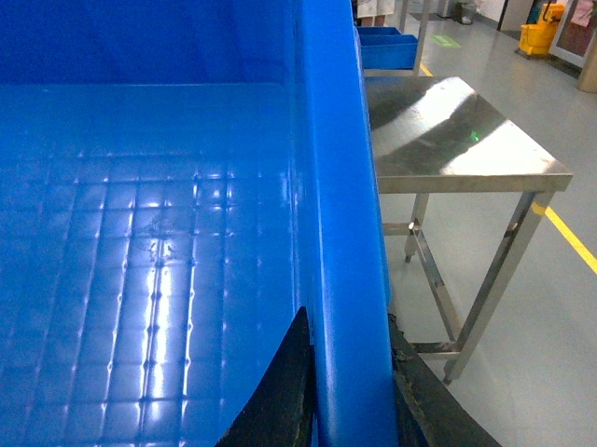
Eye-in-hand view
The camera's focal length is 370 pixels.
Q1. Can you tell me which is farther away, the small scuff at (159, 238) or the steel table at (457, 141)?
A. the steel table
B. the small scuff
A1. A. the steel table

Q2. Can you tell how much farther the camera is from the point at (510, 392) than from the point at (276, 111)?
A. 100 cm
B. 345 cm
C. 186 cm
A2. A. 100 cm

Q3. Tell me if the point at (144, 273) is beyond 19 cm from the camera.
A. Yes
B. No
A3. A. Yes

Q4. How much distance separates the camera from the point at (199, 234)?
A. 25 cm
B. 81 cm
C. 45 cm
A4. A. 25 cm

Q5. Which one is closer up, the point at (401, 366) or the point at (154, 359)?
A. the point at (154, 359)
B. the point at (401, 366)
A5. B. the point at (401, 366)

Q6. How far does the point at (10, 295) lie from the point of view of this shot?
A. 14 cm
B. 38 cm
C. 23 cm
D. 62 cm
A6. C. 23 cm

